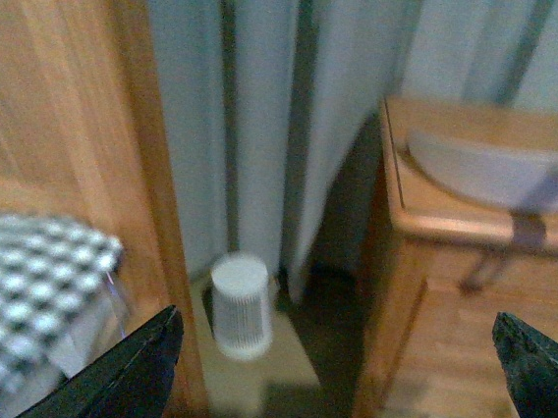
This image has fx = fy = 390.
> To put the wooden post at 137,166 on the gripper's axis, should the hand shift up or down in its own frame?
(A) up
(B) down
(B) down
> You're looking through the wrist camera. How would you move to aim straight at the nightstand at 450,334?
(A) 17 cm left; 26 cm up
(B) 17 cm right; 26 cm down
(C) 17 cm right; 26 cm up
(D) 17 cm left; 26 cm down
(B) 17 cm right; 26 cm down
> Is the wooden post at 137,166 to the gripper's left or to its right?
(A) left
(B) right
(A) left
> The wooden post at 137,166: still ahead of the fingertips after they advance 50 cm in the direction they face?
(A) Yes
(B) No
(B) No
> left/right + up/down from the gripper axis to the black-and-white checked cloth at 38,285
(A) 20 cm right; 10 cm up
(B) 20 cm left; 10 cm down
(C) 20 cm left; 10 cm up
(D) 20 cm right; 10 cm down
(B) 20 cm left; 10 cm down
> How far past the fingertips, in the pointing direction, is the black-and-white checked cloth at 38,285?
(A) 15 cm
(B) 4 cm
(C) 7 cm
(A) 15 cm
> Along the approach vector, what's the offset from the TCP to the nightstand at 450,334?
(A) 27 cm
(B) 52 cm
(A) 27 cm
